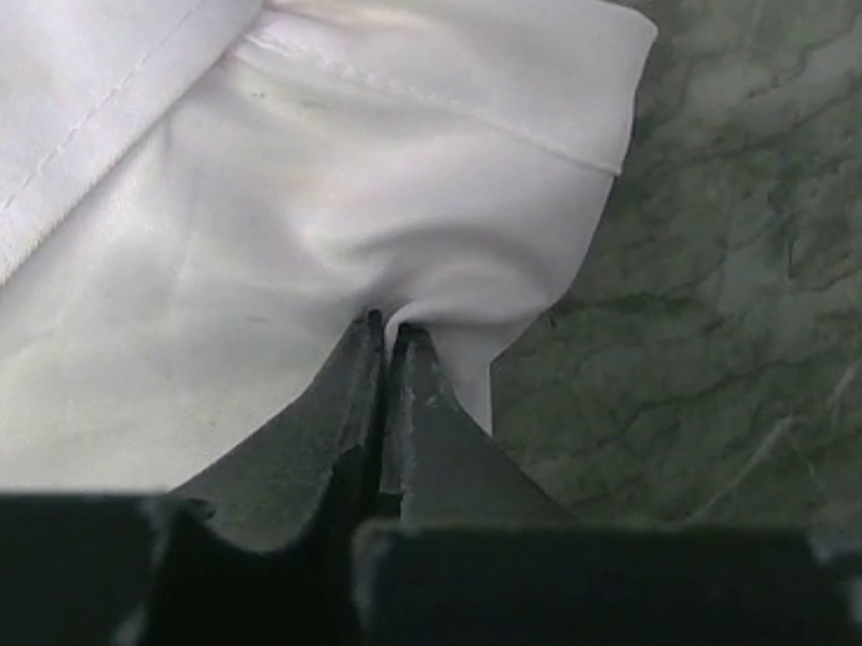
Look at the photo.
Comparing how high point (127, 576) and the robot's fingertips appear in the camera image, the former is lower.
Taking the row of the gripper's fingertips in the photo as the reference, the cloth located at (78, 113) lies above it.
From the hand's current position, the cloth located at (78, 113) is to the left.
